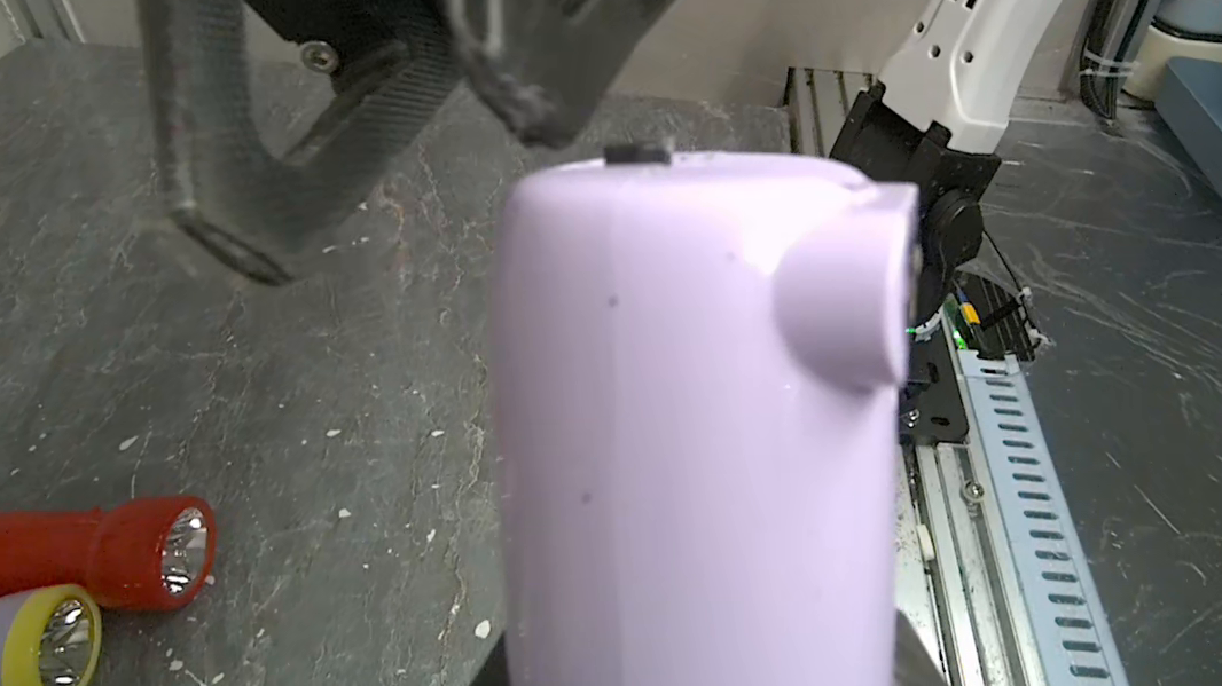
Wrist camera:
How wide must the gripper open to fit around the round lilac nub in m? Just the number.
0.01
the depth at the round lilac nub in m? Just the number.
0.06
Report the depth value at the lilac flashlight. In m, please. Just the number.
0.06
